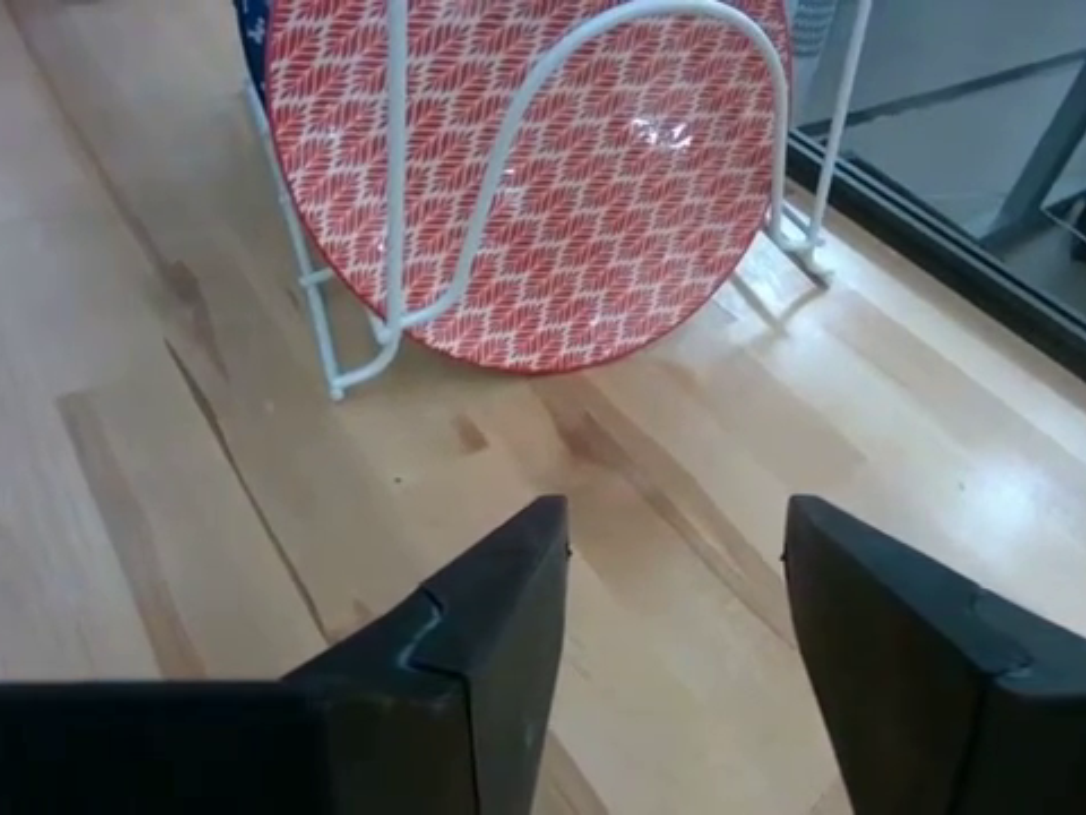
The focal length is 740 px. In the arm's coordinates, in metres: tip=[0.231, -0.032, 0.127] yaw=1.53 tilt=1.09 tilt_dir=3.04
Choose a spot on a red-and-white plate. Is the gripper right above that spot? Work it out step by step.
Red-and-white plate: at (627, 211)
Where the gripper would land: (617, 797)
Gap right in the picture ≈ -0.004 m
Gap up in the picture ≈ 0.222 m
Picture right, in the arm's axes = (cos(yaw), sin(yaw)) = (cos(1.53), sin(1.53)) = (0.041, 0.999)
Picture up, in the arm's axes = (-sin(yaw), cos(yaw)) = (-0.999, 0.041)
Move = gap right · picture right + gap up · picture up = -0.004 · (0.041, 0.999) + 0.222 · (-0.999, 0.041) = (-0.222, 0.005) m
Target = tip + move = (0.231, -0.032) + (-0.222, 0.005) = (0.009, -0.027) m
Distance to move = √((-0.222)² + 0.005²) = 0.222 m
Lined up (within 0.02 m)? 0.222 ≥ 0.02, so no
